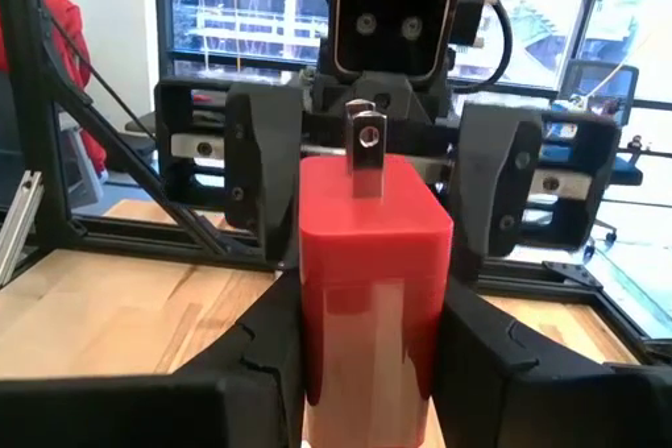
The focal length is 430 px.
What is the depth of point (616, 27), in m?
3.117
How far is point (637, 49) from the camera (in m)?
3.039
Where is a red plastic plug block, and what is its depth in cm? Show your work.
Pixel: (374, 239)
Edge pixels: (302, 303), (441, 300)
Size in pixels = sqrt((441 - 302)^2 + (303 - 300)^2) = 139 px
Real size ≈ 2.5 cm
Depth = focal length * real size / size in pixels = 430 * 2.5 / 139 = 7.7 cm
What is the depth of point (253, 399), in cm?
4.4
